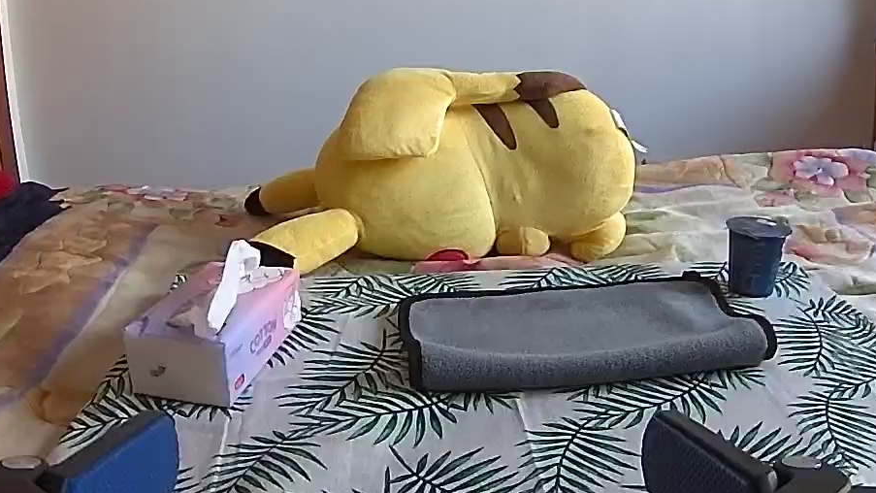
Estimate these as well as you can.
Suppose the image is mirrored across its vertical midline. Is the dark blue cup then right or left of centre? left
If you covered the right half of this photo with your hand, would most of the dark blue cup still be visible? no
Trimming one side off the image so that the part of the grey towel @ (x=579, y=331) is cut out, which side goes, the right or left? right
